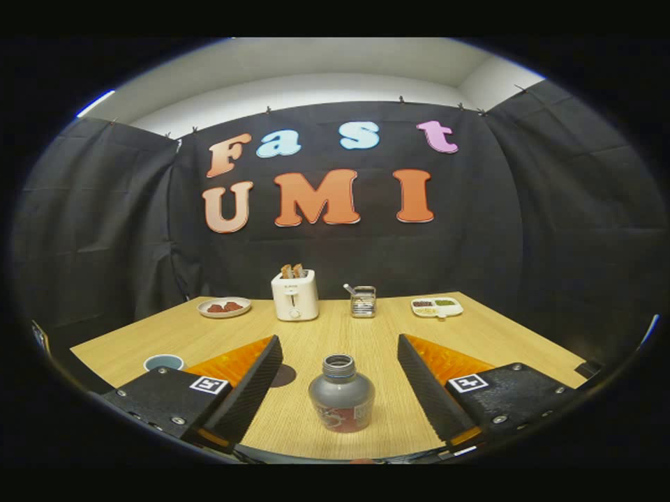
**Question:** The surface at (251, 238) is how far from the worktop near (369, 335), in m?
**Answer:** approx. 0.70 m

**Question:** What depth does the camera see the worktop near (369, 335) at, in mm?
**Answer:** approx. 615 mm

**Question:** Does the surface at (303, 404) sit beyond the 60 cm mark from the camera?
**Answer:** no

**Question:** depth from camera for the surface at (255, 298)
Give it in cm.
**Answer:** approx. 100 cm

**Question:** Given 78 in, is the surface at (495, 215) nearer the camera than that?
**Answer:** yes

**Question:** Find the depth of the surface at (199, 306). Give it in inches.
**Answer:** approx. 33 in

